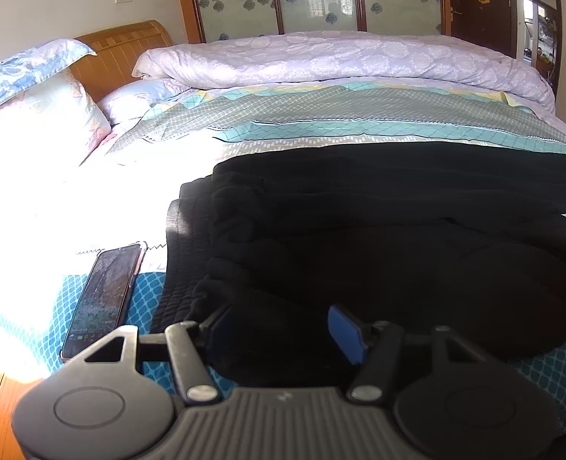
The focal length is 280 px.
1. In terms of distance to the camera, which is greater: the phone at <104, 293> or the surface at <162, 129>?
surface at <162, 129>
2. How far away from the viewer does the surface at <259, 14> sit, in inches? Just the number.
68.5
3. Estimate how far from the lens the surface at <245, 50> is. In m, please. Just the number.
1.140
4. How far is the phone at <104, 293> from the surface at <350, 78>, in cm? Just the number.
100.6
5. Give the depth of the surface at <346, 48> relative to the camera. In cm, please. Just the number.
90.1
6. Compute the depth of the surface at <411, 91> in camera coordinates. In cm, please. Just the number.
65.3
